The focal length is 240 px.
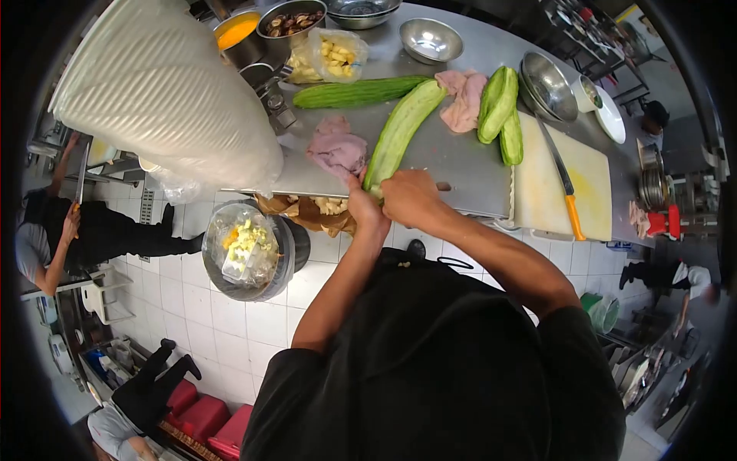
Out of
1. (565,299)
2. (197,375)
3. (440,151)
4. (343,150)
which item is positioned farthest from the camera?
(197,375)

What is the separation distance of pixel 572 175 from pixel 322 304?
70.6cm

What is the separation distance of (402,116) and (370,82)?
0.117 metres

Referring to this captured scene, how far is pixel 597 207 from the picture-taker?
475mm

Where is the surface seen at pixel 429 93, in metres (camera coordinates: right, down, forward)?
(0.129, -0.337, 0.483)

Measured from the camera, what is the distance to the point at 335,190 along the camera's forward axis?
1.579ft

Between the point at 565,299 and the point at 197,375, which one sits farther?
the point at 197,375

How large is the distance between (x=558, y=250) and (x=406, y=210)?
5.836 ft

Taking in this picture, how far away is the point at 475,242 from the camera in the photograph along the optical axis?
0.983ft

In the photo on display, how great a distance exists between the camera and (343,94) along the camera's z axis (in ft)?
1.527

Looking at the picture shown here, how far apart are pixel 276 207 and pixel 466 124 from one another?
0.565m

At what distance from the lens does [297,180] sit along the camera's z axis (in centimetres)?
47.5

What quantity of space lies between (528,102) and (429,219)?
0.517m

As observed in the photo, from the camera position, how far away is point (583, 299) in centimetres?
146.8

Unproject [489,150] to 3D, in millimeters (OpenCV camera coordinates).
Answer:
(274, -201, 493)

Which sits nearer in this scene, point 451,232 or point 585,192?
point 451,232

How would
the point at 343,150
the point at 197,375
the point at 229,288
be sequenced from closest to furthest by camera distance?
the point at 343,150
the point at 229,288
the point at 197,375

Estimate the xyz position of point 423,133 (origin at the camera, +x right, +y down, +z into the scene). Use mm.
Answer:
(108, -230, 493)

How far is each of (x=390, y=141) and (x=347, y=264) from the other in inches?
10.55

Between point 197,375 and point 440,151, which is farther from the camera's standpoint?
point 197,375

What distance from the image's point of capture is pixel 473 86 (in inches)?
18.17

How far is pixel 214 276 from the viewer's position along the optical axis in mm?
749

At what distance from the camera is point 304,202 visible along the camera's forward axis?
0.708 meters
